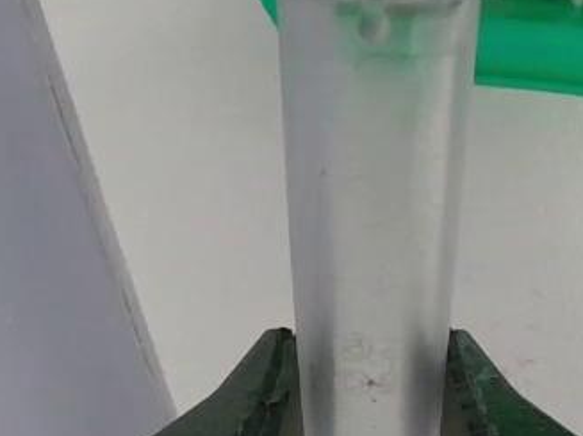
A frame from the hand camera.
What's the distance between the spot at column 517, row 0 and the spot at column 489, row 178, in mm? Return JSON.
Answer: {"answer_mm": 75}
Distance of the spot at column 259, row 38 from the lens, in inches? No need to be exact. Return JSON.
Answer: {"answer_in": 12}
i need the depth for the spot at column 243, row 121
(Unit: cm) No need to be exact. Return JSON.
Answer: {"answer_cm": 32}
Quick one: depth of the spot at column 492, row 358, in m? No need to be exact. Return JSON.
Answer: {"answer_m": 0.29}
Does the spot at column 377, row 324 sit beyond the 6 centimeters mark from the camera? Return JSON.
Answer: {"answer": true}
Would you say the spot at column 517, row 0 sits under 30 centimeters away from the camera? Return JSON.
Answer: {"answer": true}
